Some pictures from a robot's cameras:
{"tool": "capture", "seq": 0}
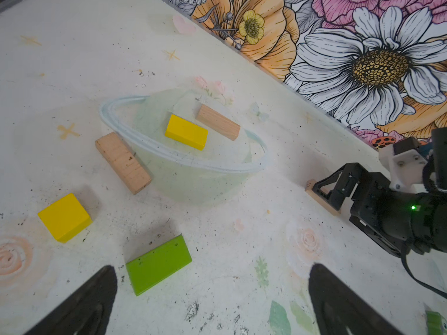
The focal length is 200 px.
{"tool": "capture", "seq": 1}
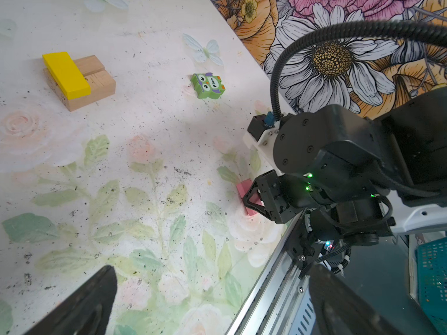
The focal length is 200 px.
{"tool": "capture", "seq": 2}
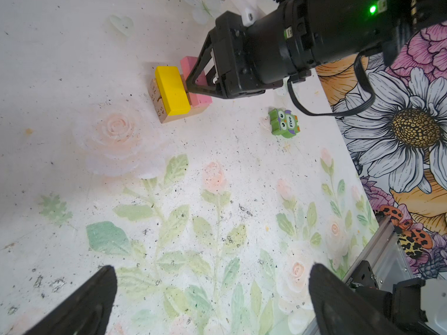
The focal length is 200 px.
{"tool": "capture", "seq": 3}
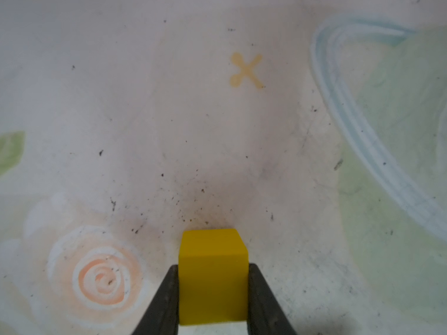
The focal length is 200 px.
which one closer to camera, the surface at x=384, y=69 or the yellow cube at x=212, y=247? yellow cube at x=212, y=247
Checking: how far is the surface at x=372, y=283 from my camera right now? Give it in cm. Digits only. 13.8
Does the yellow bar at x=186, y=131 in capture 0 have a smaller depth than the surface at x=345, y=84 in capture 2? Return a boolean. True
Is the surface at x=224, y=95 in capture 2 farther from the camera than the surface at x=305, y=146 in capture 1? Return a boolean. True
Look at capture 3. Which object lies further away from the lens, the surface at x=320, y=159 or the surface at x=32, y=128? surface at x=320, y=159
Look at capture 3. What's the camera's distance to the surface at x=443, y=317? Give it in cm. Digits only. 15.1
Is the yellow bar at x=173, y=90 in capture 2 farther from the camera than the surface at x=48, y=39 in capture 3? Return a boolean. True
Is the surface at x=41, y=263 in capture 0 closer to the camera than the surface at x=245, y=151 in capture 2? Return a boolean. True
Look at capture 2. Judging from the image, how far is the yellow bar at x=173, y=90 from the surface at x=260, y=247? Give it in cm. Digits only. 26.3
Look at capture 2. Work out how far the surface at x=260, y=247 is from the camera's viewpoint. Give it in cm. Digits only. 33.4
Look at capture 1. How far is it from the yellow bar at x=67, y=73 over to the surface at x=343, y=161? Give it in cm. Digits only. 34.1
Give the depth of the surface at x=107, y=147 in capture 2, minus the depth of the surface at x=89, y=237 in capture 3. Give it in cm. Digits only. 13.9
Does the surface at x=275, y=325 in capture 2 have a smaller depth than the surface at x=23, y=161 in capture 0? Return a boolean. False
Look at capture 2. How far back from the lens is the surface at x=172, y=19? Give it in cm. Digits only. 34.4
